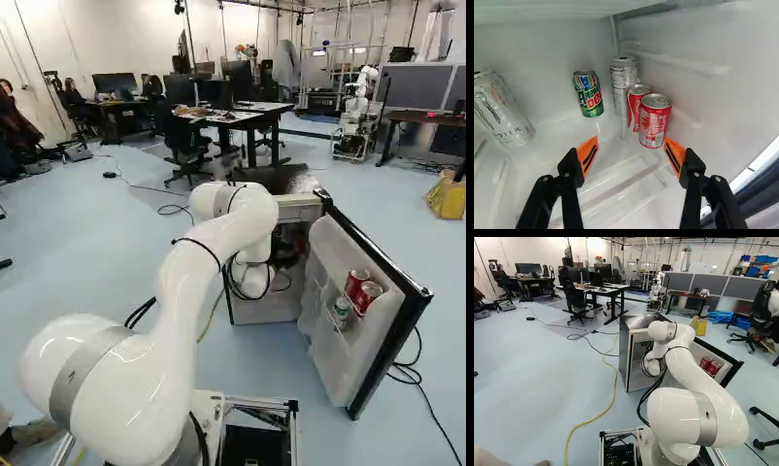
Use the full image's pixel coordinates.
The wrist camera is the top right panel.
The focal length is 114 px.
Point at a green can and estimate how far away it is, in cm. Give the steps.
Pixel: (589, 95)
Edges: (577, 95), (600, 91)
Size in pixels = sqrt((600 - 577)^2 + (95 - 91)^2) = 23 px
Physical size: about 6.0 cm
Depth = focal length * physical size / size in pixels = 114 * 6.0 / 23 = 29.7 cm
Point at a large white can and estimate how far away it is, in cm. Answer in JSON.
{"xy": [504, 112], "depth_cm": 20.3}
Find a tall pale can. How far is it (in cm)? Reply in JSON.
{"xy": [620, 79], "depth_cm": 25.4}
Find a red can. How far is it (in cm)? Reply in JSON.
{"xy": [654, 122], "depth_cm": 19.8}
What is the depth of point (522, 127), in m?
0.236
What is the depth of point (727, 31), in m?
0.118
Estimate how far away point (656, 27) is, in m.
0.196
